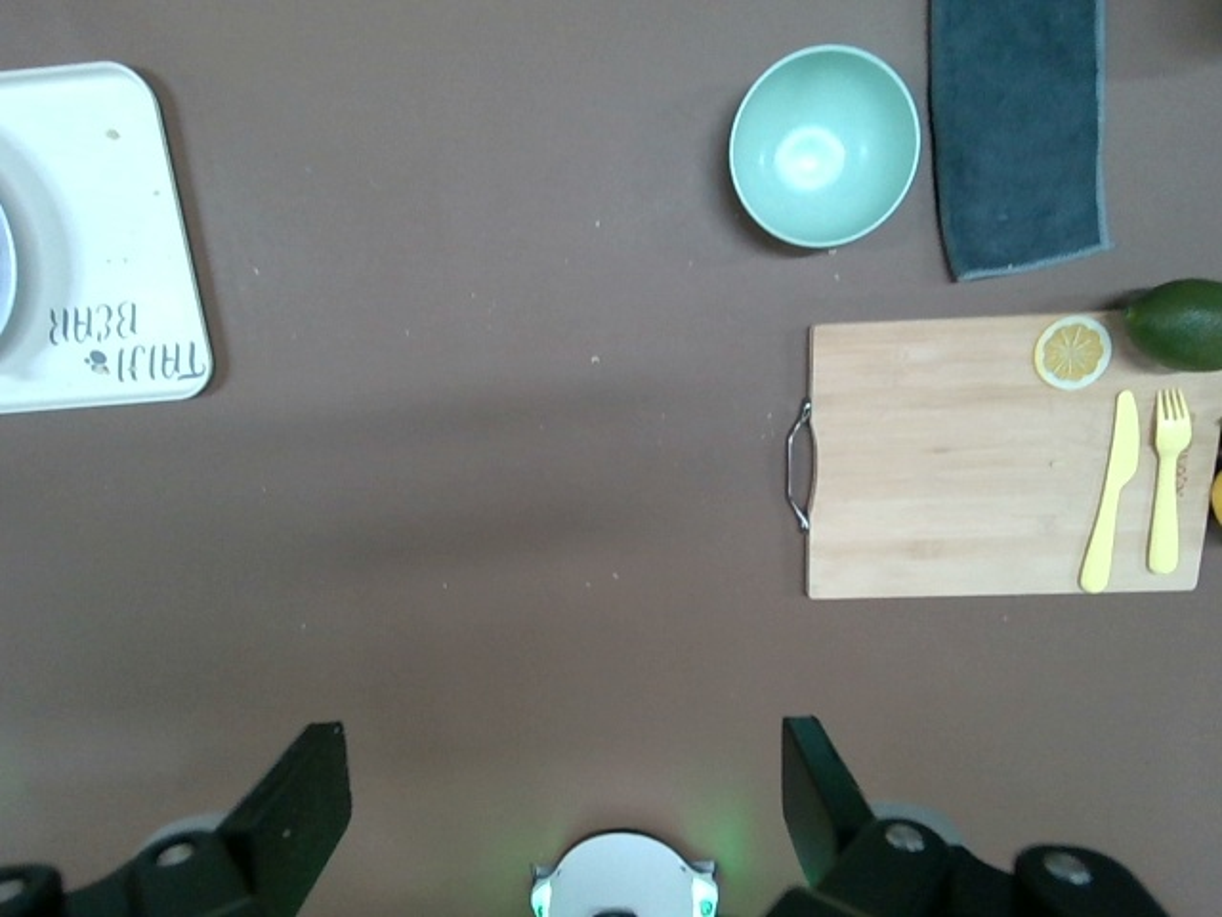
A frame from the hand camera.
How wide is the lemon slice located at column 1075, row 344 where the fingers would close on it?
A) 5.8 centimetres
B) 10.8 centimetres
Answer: A
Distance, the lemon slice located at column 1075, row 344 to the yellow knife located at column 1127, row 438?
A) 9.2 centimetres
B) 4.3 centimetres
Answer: A
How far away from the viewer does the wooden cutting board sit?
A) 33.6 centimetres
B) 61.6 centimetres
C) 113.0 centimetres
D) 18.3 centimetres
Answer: B
